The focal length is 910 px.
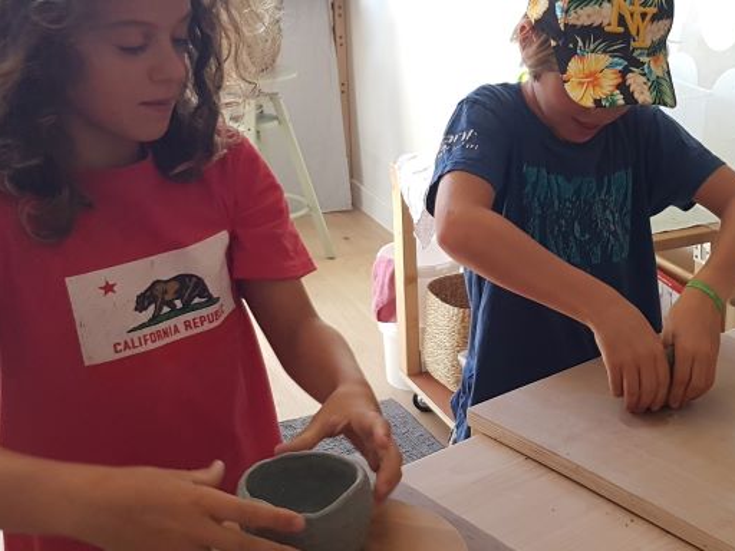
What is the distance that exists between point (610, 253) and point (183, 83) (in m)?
0.57

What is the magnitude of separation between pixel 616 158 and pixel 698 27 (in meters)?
0.62

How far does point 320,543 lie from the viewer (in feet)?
1.89

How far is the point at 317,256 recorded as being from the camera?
3214mm

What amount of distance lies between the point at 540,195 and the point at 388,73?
7.23 feet

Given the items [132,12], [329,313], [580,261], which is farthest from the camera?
[329,313]

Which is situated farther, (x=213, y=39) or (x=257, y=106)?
(x=257, y=106)

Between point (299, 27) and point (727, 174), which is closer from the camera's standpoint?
point (727, 174)

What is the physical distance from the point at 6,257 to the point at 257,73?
40 cm

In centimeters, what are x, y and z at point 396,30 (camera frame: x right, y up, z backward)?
(10, 81, -302)

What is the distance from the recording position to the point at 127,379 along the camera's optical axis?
0.77 meters

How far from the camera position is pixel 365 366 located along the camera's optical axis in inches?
94.7

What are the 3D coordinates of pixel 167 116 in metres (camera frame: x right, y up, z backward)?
(-0.17, 0.13, -0.76)

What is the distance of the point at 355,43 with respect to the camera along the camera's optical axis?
345cm

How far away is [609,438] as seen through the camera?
0.80 meters

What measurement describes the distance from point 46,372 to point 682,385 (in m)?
0.56

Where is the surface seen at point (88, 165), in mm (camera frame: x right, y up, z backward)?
(-240, 94, -783)

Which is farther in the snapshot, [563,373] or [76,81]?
[563,373]

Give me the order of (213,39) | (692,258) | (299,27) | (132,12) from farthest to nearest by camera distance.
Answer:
(299,27) → (692,258) → (213,39) → (132,12)

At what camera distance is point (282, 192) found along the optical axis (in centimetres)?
87

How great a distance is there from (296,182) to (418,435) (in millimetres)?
1737

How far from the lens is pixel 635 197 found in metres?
1.12

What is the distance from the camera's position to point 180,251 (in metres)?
0.79
